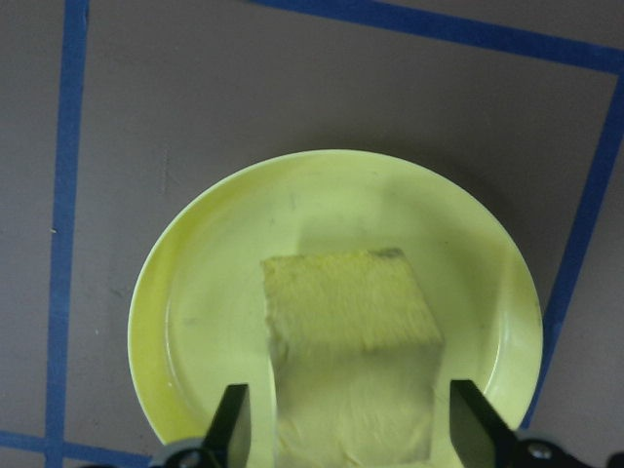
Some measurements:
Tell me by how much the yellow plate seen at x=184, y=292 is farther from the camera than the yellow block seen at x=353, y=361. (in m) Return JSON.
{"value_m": 0.055}
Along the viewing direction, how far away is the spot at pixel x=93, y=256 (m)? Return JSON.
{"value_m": 0.214}
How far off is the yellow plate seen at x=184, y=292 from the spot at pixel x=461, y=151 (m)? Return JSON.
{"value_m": 0.142}
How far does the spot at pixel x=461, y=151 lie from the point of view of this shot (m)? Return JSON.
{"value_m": 0.200}
